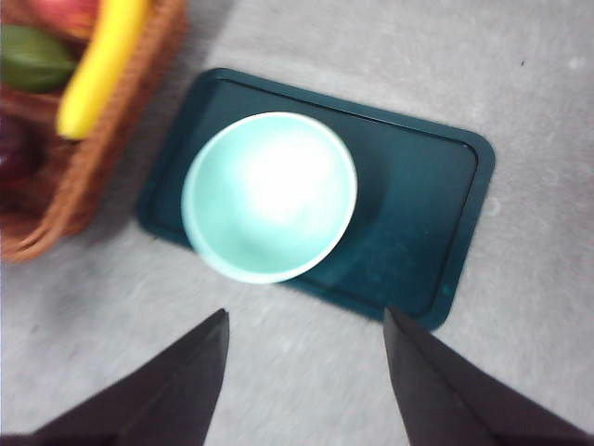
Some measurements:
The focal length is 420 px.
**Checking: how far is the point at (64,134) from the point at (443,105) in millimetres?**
311 millimetres.

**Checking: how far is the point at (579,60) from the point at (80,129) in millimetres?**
409 millimetres.

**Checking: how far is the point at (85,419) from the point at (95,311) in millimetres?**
314 millimetres.

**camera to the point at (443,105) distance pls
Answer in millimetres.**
347 millimetres.

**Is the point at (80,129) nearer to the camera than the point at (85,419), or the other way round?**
The point at (85,419).

